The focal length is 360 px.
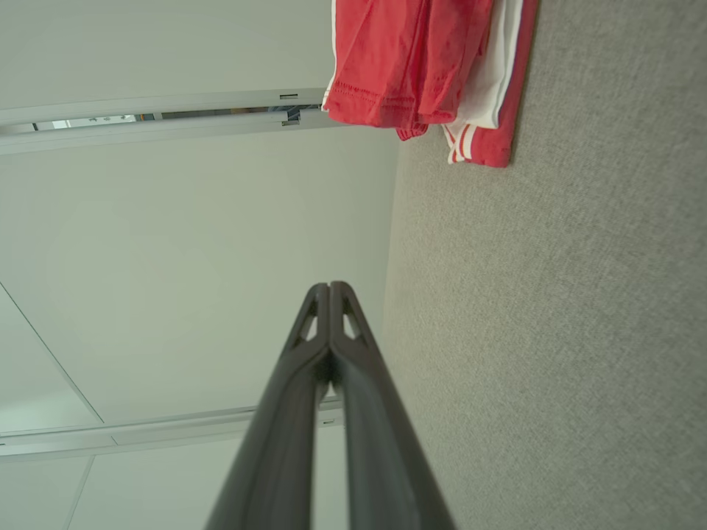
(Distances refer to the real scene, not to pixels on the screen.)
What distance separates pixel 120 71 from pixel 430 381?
65.8 centimetres

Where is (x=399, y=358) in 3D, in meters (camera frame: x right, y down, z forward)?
(0.056, 0.116, 0.461)

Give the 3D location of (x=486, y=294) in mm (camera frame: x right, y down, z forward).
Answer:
(87, 20, 251)

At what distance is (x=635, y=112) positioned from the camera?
0.464ft

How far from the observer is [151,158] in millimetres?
652

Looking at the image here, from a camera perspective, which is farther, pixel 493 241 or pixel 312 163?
pixel 312 163

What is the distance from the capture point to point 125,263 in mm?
747

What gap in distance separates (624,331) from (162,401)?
1.15 meters

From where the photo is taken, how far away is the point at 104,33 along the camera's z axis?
0.53 m

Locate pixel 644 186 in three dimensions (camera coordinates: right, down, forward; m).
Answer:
(0.106, -0.029, 0.142)

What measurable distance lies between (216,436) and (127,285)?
623 millimetres

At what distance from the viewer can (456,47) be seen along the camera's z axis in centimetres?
18.2

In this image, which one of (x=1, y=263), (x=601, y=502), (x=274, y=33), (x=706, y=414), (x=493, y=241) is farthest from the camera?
(x=1, y=263)

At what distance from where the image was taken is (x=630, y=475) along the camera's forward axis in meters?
0.16

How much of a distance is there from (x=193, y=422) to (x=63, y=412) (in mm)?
362

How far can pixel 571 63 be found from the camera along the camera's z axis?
0.541ft

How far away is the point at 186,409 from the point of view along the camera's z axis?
106.3 cm

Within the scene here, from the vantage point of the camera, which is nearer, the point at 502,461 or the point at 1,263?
the point at 502,461

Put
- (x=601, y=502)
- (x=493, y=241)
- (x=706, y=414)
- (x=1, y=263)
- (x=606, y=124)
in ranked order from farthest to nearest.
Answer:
(x=1, y=263)
(x=493, y=241)
(x=601, y=502)
(x=606, y=124)
(x=706, y=414)

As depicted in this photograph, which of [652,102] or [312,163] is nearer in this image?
[652,102]

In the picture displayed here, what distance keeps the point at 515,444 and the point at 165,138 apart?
0.69m

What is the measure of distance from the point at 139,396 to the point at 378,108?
3.587ft

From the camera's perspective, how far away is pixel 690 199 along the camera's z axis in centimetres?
12.8
